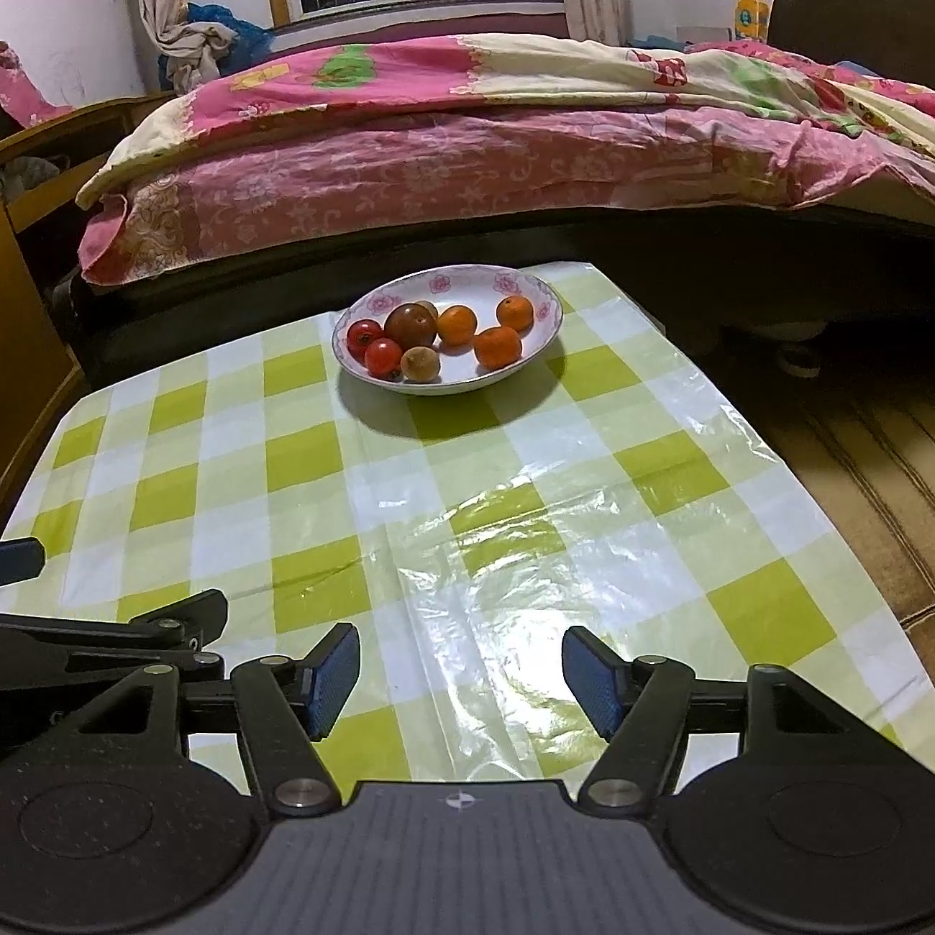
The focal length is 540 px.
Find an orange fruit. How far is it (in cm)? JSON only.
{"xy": [498, 349], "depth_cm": 37.9}
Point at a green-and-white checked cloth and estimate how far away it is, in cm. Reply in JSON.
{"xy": [598, 488], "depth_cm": 32.0}
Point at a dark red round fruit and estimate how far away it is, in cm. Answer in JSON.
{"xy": [362, 332], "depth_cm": 40.3}
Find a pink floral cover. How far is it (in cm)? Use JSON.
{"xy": [494, 160], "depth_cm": 43.8}
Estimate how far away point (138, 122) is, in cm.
100.7
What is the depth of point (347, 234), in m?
0.468
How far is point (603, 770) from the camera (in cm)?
6.1
